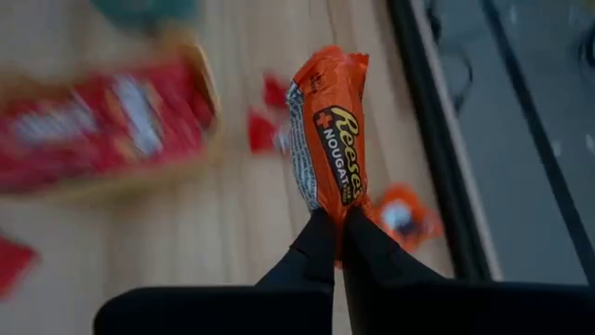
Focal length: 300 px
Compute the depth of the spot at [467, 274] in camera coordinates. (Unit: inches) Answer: The depth is 10 in.
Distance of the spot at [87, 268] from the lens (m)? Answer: Approximately 0.23 m.
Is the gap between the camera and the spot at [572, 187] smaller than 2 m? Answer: yes
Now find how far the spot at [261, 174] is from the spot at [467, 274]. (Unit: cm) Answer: Roughly 19 cm.
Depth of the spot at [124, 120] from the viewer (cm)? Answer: It's roughly 19 cm from the lens.
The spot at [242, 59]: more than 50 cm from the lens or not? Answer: no
